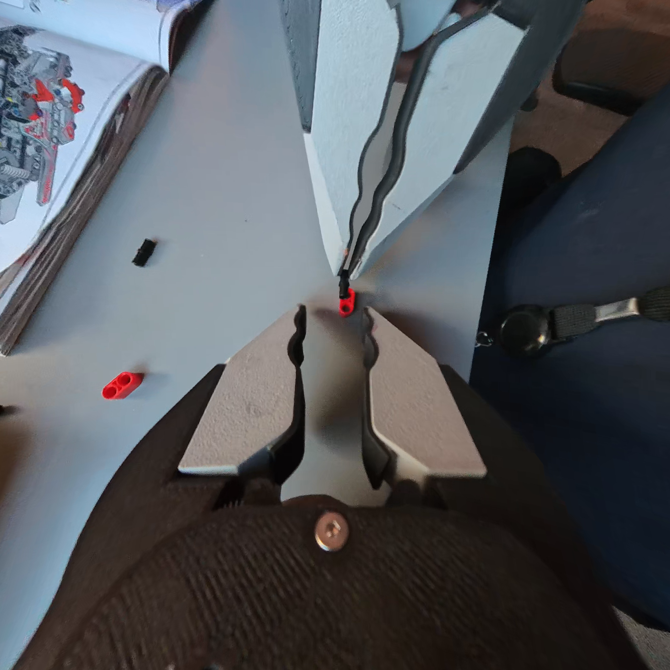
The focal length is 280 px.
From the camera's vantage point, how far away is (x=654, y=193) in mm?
129

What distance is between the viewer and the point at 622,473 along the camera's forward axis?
12.5 cm

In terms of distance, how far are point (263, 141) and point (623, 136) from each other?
20.3 centimetres

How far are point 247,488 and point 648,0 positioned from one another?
8.104 ft

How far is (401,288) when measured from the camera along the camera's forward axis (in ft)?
0.547

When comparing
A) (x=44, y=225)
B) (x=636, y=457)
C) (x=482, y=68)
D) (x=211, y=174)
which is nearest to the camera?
(x=482, y=68)

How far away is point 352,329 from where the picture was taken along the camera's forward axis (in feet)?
0.521

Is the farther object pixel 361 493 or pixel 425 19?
pixel 361 493

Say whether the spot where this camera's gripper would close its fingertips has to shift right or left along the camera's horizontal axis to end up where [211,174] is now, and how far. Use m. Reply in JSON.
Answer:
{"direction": "left", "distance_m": 0.076}

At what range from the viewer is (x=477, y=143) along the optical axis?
104mm

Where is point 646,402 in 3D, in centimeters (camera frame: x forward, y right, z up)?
(11.9, 13.2, -2.8)

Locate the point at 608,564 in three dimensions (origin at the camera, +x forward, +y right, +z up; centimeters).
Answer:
(13.8, 13.4, -11.2)

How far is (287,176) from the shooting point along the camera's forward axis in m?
0.178

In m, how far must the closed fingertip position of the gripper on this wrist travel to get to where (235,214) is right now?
0.085

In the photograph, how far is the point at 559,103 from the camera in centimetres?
114.0

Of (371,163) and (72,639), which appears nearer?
(72,639)

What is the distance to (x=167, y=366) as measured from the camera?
147 mm

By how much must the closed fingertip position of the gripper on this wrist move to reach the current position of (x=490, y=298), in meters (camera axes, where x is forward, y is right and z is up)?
(0.041, 0.107, 0.010)

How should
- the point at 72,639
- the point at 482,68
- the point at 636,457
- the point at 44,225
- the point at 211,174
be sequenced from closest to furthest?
1. the point at 72,639
2. the point at 482,68
3. the point at 636,457
4. the point at 44,225
5. the point at 211,174

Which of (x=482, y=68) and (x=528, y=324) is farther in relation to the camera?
(x=528, y=324)

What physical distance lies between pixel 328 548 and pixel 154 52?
28.3cm

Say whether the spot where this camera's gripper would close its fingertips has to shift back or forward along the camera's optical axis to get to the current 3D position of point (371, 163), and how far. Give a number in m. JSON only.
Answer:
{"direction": "forward", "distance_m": 0.033}

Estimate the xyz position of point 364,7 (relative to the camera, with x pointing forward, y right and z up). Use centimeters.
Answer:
(8.3, 0.9, 9.6)

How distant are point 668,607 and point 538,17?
9.23 inches

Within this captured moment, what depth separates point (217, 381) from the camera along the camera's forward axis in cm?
8.7

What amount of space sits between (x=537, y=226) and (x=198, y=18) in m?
0.277

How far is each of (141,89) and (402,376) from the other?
0.230 m
